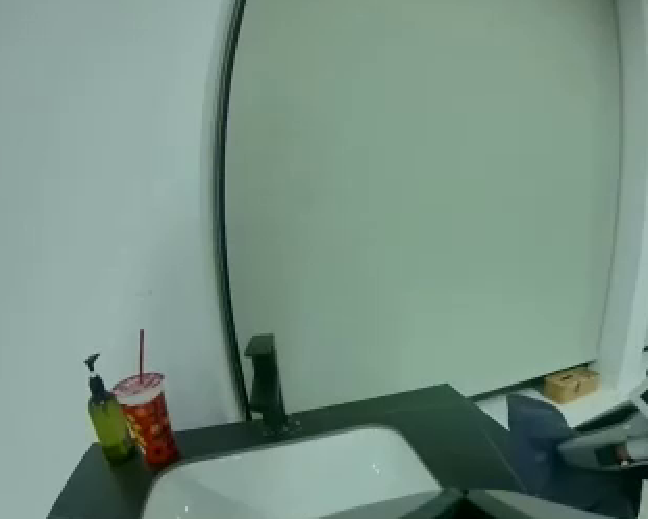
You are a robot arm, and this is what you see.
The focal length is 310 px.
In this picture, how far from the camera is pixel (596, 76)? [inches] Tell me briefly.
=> I'd say 37.0 inches.
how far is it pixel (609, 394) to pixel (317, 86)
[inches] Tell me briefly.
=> Best guess: 63.4 inches.
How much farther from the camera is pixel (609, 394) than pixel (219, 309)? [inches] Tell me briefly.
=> Pixel (609, 394) sits 4.8 inches further back.
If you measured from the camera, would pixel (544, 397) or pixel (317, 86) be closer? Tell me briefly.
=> Pretty sure it's pixel (317, 86).
